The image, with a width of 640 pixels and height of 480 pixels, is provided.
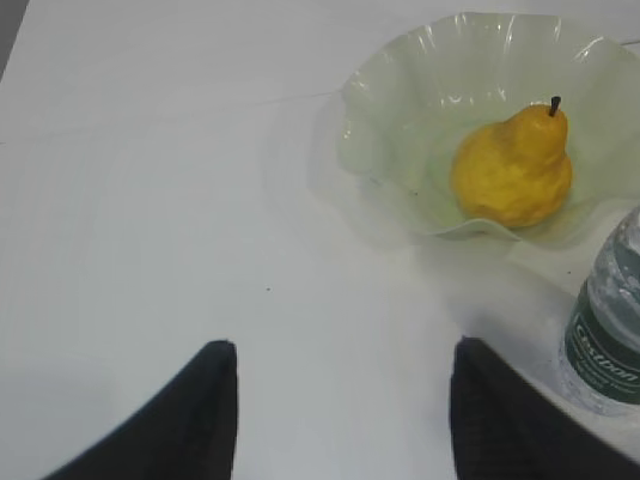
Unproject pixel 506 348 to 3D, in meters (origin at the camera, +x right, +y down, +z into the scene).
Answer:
(0.110, 0.064, 0.346)

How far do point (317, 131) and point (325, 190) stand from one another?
6.6 centimetres

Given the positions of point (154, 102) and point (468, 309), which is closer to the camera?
point (468, 309)

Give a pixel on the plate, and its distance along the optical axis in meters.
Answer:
(395, 102), 0.446 meters

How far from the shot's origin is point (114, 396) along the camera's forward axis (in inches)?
14.29

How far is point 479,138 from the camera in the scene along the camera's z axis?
0.37 m

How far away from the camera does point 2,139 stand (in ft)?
1.70

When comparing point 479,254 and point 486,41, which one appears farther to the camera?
point 486,41

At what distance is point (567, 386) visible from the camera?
0.32m

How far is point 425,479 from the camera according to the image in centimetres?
31.1

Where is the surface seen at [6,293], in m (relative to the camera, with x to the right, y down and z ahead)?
(-0.218, 0.037, 0.420)

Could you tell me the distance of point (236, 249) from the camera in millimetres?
415

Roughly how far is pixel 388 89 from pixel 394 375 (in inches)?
8.54

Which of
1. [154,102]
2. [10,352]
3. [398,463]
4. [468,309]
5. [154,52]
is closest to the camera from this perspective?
[398,463]

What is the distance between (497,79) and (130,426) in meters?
0.44

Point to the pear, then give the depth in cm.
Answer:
(513,171), 34.9 cm

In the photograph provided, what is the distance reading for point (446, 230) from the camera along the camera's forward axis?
1.120ft

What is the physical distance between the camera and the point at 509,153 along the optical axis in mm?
346
